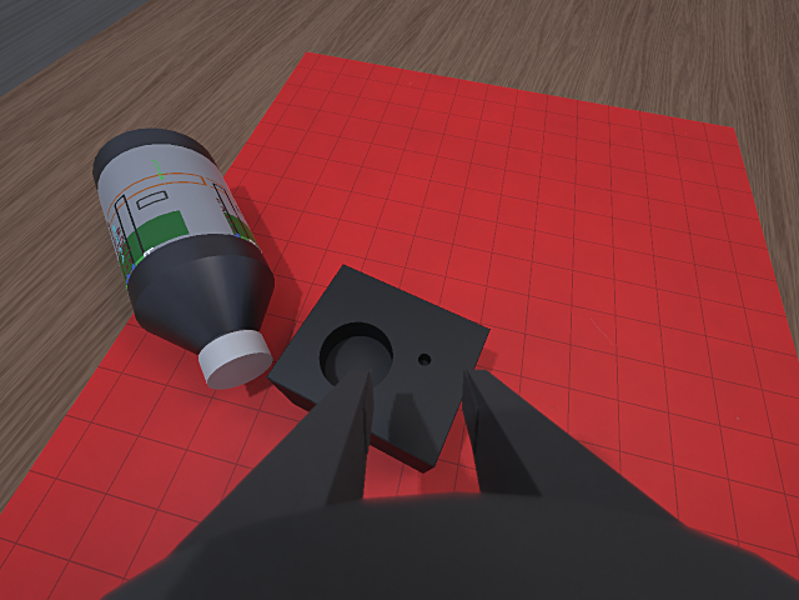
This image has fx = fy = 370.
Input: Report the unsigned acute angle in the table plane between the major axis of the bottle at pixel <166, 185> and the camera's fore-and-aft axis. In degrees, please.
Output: 34 deg
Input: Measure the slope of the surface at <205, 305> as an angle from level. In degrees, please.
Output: 35 deg
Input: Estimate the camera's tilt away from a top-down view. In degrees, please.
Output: 28 deg
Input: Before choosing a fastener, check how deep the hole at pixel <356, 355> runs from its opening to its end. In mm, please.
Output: 17 millimetres
